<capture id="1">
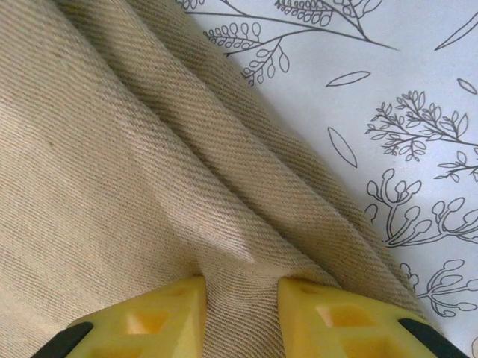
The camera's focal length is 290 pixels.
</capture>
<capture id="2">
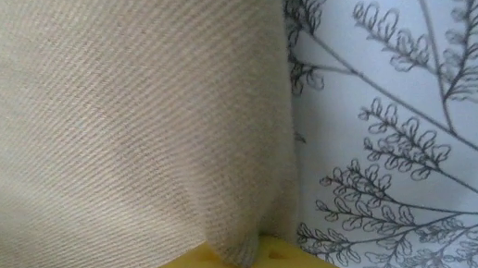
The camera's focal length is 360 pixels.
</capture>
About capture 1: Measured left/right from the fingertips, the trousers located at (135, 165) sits 32 mm to the left.
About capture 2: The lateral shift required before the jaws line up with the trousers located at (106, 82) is 32 mm to the left.
